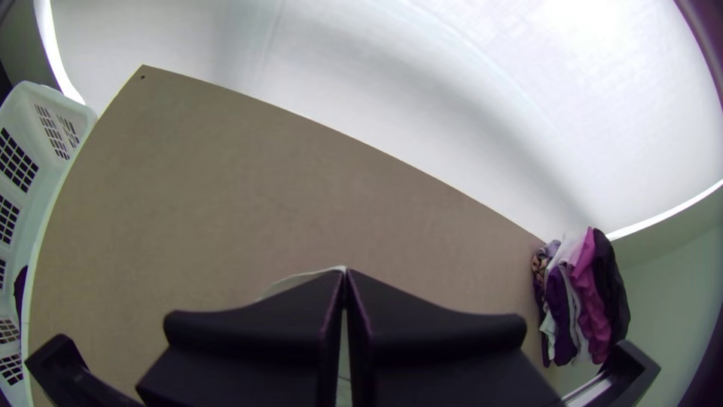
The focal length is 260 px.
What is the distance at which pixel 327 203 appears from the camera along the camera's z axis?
0.337 metres

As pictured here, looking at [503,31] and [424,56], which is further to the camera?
[424,56]

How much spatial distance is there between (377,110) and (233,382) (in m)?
0.447

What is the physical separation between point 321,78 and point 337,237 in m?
0.255

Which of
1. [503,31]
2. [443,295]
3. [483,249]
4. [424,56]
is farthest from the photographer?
[483,249]

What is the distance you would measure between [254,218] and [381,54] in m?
0.283

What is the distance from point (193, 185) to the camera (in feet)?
0.895

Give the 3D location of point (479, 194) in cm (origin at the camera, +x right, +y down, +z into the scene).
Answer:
(31.8, -3.2, 54.9)

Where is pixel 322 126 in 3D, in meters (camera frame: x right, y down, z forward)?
(-0.031, -0.122, 0.375)

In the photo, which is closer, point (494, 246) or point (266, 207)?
point (266, 207)

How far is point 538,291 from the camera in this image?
1.558 feet

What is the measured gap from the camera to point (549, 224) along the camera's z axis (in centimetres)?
62.2

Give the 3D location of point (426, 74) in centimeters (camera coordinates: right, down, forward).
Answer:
(12.5, -20.2, 33.9)

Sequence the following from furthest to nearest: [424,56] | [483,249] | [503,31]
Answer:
[483,249] → [424,56] → [503,31]

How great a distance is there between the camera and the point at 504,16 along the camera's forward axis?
0.697 feet

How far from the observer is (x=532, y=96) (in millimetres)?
307

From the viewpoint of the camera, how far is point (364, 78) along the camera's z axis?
1.216 ft

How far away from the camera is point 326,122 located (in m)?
0.466

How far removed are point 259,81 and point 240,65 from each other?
4.5cm

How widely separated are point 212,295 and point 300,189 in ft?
0.551

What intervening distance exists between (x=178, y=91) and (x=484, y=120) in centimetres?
49.6

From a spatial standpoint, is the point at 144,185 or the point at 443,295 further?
the point at 443,295

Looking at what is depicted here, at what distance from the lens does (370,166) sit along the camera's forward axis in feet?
1.270
